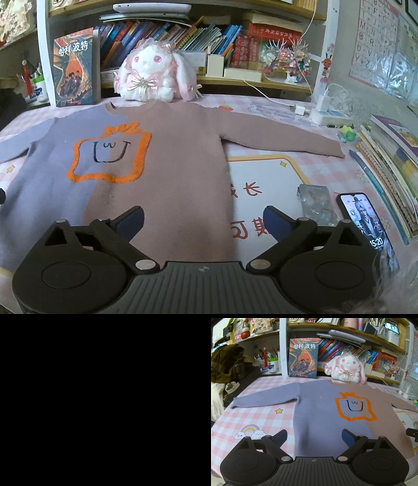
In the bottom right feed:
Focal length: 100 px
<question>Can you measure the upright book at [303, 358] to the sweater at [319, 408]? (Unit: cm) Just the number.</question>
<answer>33.0</answer>
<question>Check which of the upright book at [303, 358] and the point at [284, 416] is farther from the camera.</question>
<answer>upright book at [303, 358]</answer>
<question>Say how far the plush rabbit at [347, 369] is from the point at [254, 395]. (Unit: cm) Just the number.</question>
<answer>46.7</answer>
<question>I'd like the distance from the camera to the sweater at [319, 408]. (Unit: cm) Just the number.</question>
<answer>29.7</answer>
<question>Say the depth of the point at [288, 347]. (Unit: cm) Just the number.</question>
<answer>46.3</answer>
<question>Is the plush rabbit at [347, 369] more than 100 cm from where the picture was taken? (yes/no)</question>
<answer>no</answer>
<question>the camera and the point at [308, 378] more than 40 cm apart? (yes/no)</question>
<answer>yes</answer>
